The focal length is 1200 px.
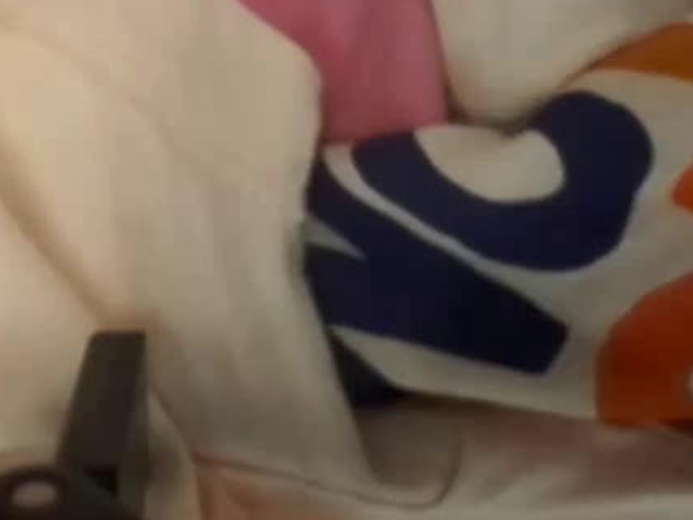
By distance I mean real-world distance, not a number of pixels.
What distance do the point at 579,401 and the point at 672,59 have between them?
0.04m

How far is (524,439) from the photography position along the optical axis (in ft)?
0.53

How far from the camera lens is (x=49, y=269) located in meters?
0.15

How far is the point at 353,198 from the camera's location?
6.00 inches

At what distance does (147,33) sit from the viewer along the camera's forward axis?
0.504ft

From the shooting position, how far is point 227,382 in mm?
155

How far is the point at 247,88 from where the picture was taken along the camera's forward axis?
0.15 m

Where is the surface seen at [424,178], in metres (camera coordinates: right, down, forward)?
(0.010, -0.010, 0.151)

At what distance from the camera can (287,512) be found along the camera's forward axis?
0.523 feet

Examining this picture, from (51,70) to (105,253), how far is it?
0.082 feet

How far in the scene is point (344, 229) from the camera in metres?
0.15

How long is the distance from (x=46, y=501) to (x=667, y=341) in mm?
78

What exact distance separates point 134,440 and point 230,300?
0.03 metres

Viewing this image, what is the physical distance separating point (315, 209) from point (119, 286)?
0.03 meters

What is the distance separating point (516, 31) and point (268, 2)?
0.115 feet

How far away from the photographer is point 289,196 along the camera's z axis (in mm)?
155

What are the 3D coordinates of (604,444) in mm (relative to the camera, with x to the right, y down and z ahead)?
(33, 24, 160)

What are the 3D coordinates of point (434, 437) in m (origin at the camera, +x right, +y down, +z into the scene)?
(0.011, 0.023, 0.161)
